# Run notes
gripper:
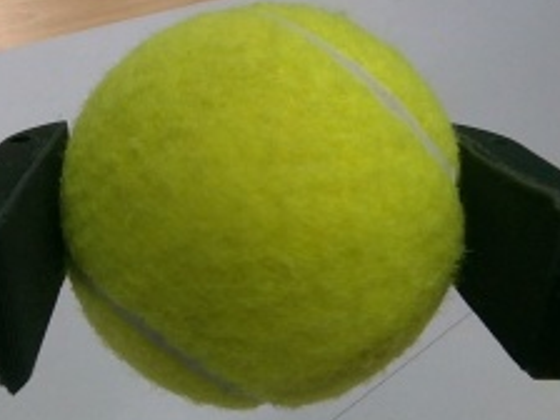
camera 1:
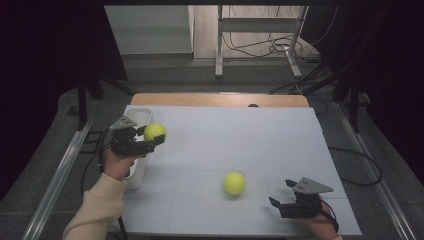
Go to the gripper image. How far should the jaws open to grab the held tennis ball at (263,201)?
67 mm
